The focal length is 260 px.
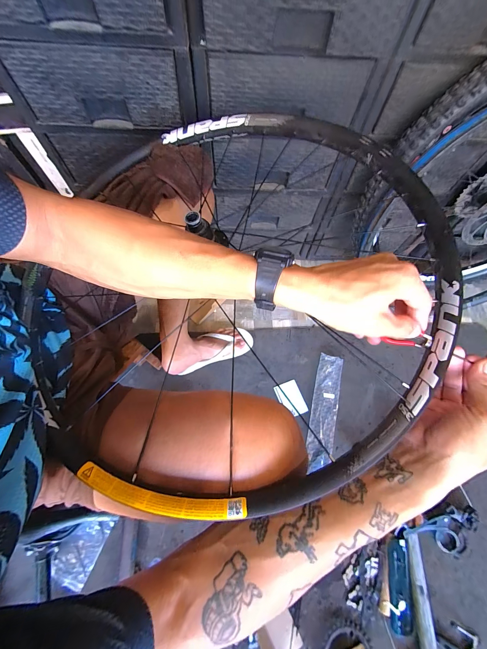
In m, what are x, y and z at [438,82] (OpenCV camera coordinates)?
(0.380, -0.471, 0.500)

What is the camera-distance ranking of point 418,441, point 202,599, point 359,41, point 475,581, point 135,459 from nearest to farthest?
point 202,599 < point 418,441 < point 135,459 < point 359,41 < point 475,581

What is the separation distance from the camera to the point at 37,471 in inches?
10.10

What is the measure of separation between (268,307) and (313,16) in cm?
48.5

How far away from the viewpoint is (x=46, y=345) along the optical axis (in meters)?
0.40

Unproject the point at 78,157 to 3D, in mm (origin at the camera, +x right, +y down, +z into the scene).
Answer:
(-404, -409, 630)

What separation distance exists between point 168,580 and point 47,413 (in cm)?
22.7

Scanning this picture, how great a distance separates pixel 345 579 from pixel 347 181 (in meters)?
1.01

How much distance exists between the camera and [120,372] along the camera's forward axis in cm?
59.8

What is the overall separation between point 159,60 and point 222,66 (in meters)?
0.11

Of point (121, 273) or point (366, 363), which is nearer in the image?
point (121, 273)

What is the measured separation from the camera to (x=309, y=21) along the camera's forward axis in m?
0.40

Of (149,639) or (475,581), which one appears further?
(475,581)

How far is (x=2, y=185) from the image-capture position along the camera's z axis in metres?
0.20

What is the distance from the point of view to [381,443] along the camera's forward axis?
0.793ft

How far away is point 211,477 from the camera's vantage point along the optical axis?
271mm

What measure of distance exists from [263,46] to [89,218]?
0.45m

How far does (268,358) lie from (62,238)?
675mm

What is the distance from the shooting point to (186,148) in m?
0.47

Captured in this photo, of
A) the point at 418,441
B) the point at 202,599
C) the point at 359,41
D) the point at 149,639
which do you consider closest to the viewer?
the point at 149,639

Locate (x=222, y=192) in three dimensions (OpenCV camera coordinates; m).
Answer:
(-0.059, -0.379, 0.736)

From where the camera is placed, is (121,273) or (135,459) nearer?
(121,273)

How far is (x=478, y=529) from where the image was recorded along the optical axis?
26.01 inches
